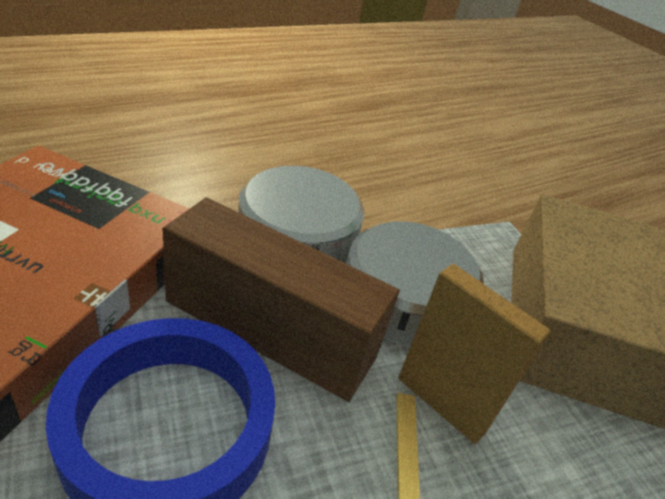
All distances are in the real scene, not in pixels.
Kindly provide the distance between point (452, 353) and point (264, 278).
100 mm
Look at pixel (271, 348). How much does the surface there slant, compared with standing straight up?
0 degrees
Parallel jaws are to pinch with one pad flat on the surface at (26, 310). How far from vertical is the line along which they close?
0 degrees
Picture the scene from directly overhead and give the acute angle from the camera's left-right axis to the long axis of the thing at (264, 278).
28 degrees
